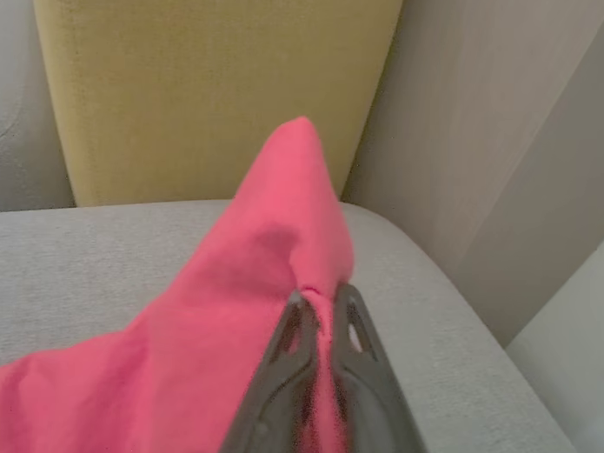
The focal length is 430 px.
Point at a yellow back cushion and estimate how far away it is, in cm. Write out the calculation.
Location: (215, 48)
Edge pixels: (44, 61), (385, 61)
Apparent size = 385 - 44 = 341 px
True size ≈ 29.9 cm
Distance = focal length × true size / apparent size = 430 × 29.9 / 341 = 37.7 cm
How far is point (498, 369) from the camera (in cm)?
29.8
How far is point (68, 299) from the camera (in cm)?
25.0
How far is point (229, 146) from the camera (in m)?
0.412
